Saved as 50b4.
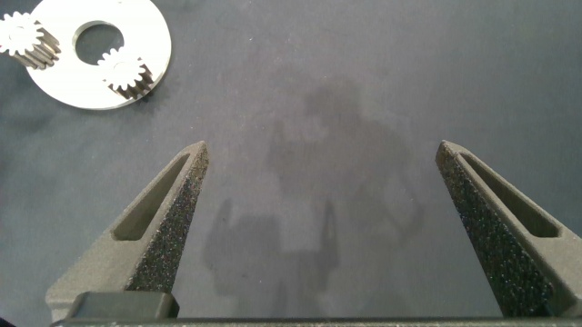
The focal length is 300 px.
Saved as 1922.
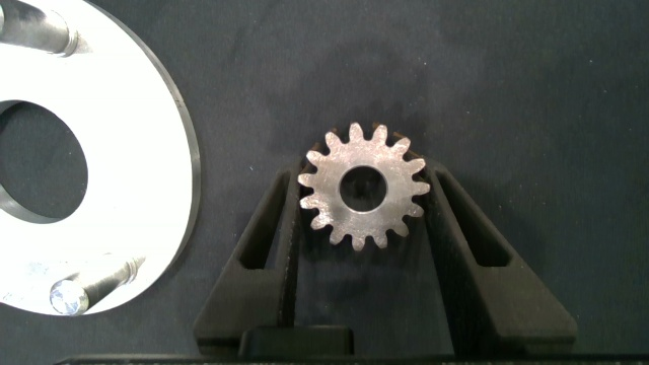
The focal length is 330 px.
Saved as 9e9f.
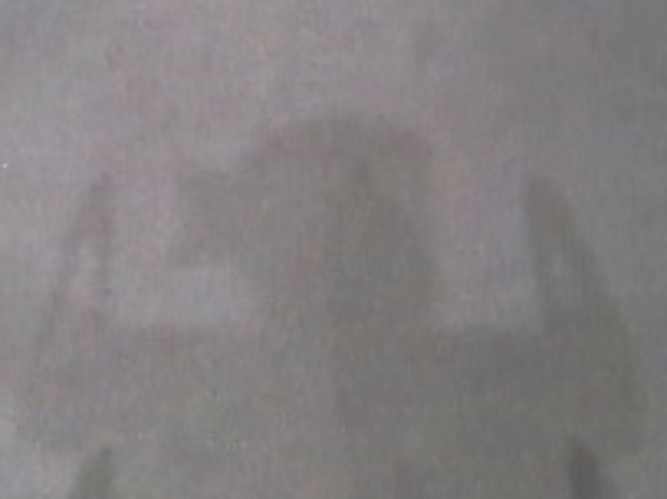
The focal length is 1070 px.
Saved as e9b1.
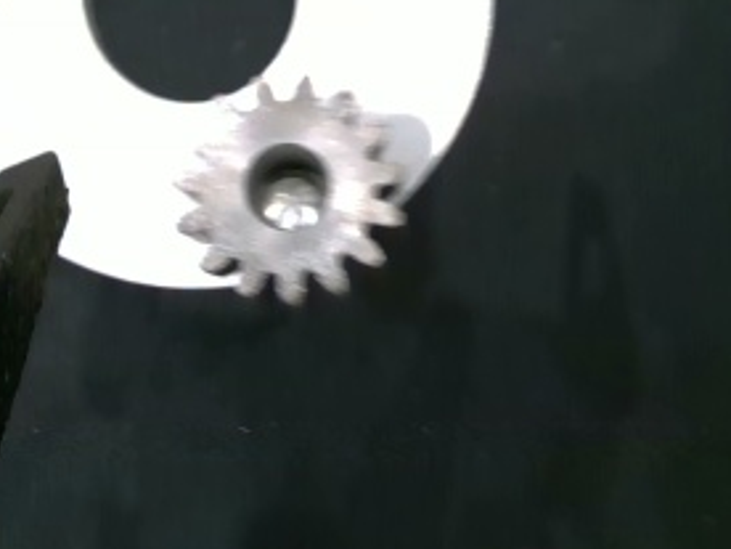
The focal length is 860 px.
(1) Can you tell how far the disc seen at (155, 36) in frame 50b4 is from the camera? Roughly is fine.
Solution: 0.31 m.
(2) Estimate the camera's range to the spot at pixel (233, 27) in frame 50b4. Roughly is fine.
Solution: 0.33 m.
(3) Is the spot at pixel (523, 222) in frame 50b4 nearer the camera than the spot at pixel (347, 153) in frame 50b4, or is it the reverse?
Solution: The spot at pixel (523, 222) in frame 50b4.
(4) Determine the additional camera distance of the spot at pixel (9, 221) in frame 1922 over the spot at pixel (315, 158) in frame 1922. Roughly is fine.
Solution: 0.03 m.
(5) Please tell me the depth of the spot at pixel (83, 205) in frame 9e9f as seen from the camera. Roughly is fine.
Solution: 0.25 m.
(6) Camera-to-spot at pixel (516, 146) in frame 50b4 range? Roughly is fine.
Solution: 0.35 m.
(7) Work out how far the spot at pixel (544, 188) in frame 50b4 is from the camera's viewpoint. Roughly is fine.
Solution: 0.34 m.
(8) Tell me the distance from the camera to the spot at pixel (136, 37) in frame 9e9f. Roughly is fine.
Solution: 0.26 m.
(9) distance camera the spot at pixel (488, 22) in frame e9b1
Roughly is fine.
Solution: 0.20 m.
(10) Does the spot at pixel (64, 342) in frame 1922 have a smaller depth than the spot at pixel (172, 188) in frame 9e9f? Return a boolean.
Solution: True
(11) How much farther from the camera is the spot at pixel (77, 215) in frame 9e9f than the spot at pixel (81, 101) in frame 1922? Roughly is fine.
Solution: 0.12 m.
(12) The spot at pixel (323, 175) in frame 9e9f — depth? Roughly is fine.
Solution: 0.25 m.
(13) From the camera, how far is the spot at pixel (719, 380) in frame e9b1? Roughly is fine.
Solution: 0.21 m.
